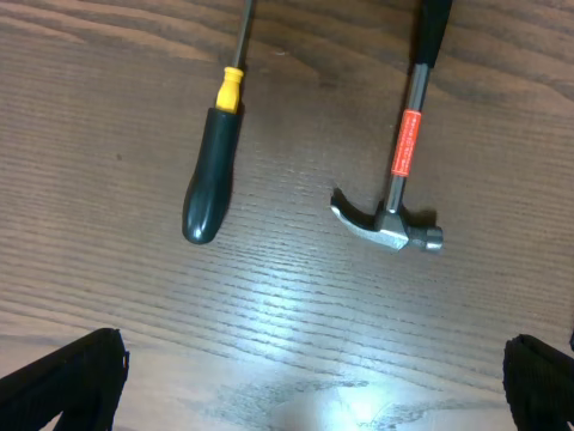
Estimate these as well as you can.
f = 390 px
Question: Shifting the gripper to the camera's left: is that moving closer to the hammer at (x=386, y=228)?
Answer: no

Question: In this frame rotated by 180 degrees, is the screwdriver at (x=208, y=193) to the left or right of the hammer at (x=386, y=228)?
Answer: right

